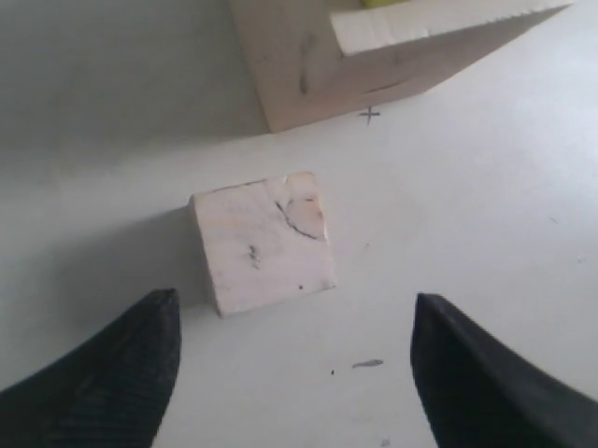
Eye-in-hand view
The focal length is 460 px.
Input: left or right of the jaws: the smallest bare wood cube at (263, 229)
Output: left
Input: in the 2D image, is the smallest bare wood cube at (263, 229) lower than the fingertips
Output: no
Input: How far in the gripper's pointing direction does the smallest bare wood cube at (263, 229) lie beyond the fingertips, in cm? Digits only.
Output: 3.1
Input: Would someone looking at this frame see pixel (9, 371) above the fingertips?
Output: no
